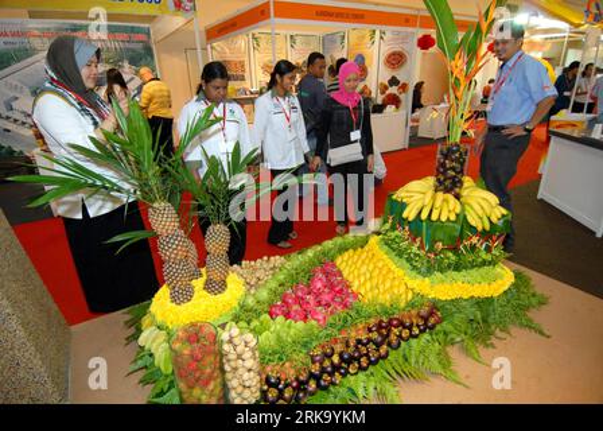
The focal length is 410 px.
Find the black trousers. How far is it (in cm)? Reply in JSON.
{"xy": [502, 169], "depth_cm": 317.5}
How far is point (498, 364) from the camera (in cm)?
166.0
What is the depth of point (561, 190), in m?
4.319
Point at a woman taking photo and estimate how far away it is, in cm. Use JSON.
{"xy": [86, 209], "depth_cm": 224.1}
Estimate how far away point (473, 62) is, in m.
1.832
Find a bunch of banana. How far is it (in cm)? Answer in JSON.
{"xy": [428, 201], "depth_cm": 196.2}
